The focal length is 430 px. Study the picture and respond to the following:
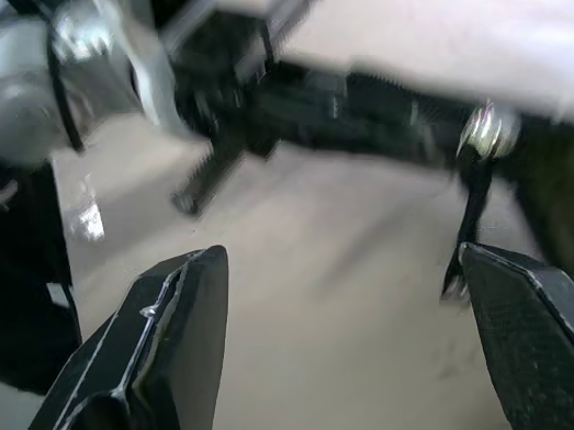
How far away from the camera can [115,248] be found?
32.0 centimetres

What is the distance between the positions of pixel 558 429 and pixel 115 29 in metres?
0.17

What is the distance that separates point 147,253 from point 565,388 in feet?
0.91

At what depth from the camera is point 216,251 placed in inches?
3.64

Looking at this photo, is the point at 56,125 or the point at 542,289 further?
the point at 56,125

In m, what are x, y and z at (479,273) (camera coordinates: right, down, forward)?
(0.042, 0.013, 0.093)

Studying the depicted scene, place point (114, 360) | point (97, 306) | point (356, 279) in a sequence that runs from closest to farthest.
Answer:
point (114, 360)
point (356, 279)
point (97, 306)

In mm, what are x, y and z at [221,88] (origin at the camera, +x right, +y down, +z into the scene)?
(-27, -52, 179)

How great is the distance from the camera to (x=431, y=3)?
1.060 feet

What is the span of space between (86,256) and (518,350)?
317 mm

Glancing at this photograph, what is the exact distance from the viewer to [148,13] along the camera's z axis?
0.16 m

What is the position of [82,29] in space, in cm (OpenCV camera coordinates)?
(-10.5, -9.6, 22.1)

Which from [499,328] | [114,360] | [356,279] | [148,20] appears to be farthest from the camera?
[356,279]

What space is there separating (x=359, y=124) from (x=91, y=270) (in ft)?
0.80

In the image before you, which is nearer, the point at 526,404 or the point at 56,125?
the point at 526,404

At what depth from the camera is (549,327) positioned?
66 mm

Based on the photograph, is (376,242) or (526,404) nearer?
(526,404)

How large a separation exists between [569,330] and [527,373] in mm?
14

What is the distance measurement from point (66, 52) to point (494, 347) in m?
0.24

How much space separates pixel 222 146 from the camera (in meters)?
0.19

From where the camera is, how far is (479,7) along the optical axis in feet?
0.99

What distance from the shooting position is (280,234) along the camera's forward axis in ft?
0.87

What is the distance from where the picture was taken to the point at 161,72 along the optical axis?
17.9 cm
